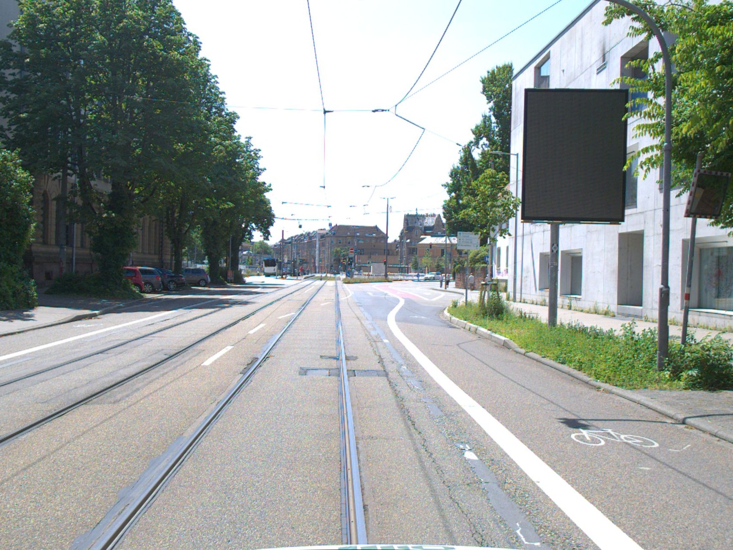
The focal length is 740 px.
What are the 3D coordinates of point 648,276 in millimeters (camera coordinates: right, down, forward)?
(9860, 59, 25975)

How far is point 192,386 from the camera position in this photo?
9.83 m

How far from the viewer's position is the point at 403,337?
18233 millimetres

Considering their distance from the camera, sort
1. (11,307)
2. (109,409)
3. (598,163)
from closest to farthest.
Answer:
(109,409) → (598,163) → (11,307)

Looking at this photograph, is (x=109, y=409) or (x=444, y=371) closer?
(x=109, y=409)

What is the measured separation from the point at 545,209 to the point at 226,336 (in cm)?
820

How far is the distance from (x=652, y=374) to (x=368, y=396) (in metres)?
4.50

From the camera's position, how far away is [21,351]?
1428 cm

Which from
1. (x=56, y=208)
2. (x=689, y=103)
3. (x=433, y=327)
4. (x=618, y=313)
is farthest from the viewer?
(x=56, y=208)

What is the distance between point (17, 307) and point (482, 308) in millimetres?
15622

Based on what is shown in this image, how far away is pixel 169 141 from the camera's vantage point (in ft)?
116

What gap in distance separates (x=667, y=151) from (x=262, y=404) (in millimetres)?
8922

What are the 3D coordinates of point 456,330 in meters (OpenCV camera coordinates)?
(2.57, 1.52, 21.27)

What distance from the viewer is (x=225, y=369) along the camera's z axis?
1162 centimetres

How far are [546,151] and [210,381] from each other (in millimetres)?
11001

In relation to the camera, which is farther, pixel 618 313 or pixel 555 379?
pixel 618 313

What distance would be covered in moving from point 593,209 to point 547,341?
409 centimetres

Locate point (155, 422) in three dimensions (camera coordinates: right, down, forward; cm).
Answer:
(-213, 142, 747)

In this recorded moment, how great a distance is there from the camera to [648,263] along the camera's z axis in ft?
85.2

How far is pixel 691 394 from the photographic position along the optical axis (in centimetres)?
1007

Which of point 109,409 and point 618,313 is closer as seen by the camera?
point 109,409

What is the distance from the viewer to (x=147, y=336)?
1724 centimetres

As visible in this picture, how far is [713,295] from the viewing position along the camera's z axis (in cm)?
2313
